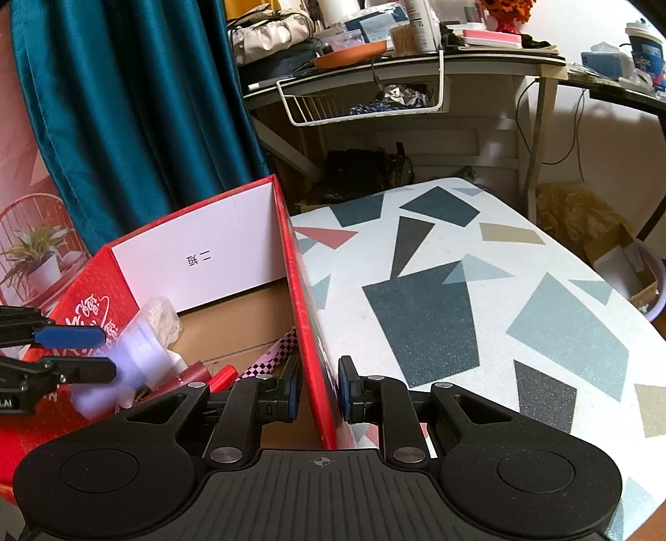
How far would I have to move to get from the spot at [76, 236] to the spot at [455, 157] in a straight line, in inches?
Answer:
54.2
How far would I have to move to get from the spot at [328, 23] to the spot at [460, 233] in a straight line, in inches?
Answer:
31.4
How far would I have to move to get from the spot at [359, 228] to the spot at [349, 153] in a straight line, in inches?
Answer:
23.9
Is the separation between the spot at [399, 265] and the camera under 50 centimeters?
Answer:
yes
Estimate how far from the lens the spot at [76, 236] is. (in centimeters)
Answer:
85.6
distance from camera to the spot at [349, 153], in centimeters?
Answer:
94.3
